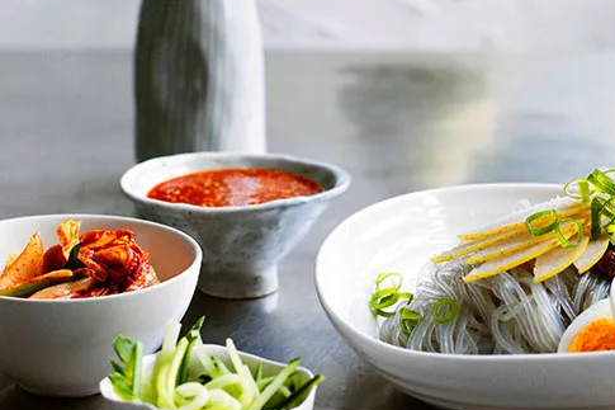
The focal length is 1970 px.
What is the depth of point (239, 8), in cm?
136.3
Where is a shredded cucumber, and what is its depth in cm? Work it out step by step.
Location: (204, 378)
Edges: (110, 363), (306, 394)
Apparent size = sqrt((306 - 110)**2 + (394 - 363)**2) = 198 px
True size ~ 9.2 cm
Depth = focal length * true size / apparent size = 1970 * 9.2 / 198 = 91.5 cm
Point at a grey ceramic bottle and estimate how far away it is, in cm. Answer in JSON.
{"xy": [198, 34], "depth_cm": 134.7}
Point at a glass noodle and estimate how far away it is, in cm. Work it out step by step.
Location: (493, 311)
Edges: (382, 324), (608, 293)
Apparent size = sqrt((608 - 382)**2 + (324 - 293)**2) = 228 px
True size ~ 11.9 cm
Depth = focal length * true size / apparent size = 1970 * 11.9 / 228 = 102.8 cm
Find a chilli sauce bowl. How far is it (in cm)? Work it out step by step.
Location: (241, 226)
Edges: (122, 191), (310, 226)
Apparent size = sqrt((310 - 122)**2 + (226 - 191)**2) = 191 px
True size ~ 11.2 cm
Depth = focal length * true size / apparent size = 1970 * 11.2 / 191 = 115.5 cm
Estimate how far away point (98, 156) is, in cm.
152.6
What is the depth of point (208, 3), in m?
1.347
